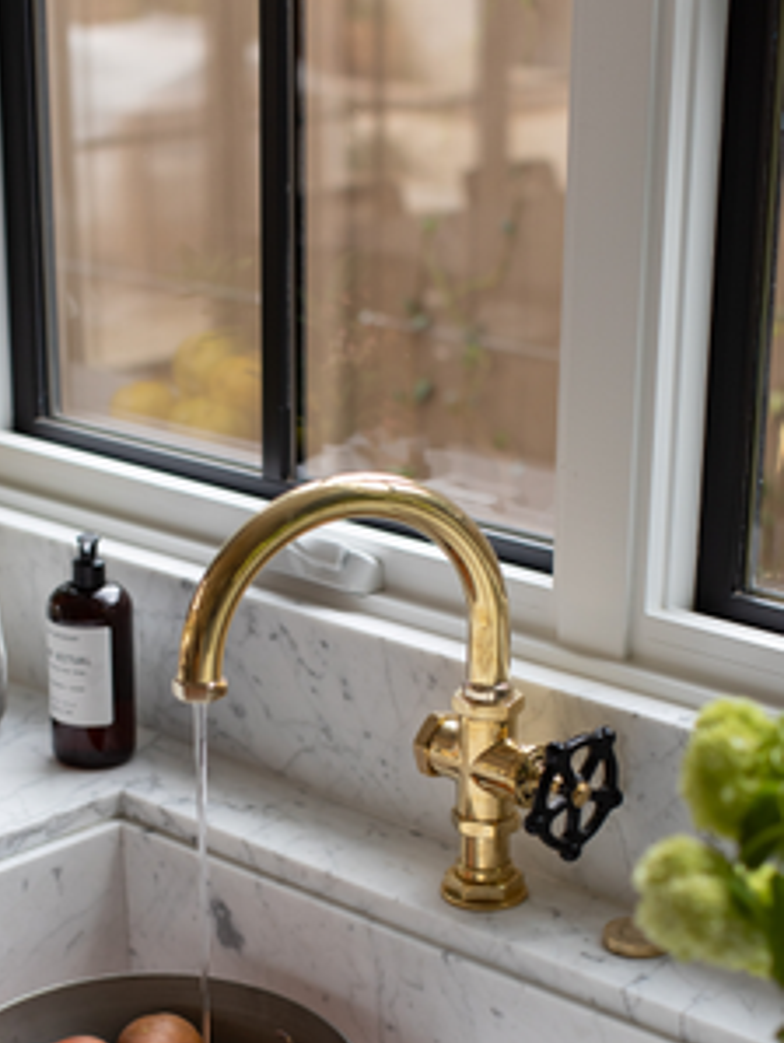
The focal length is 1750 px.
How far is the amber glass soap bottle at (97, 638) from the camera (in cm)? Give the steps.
Endpoints: (86, 535), (94, 769)
Actual span ~ 19.8 cm
Span in the image = sqrt((94 - 86)**2 + (769 - 535)**2) = 234 px
Distance = focal length * actual span / span in the image = 1750 * 19.8 / 234 = 148.1 cm
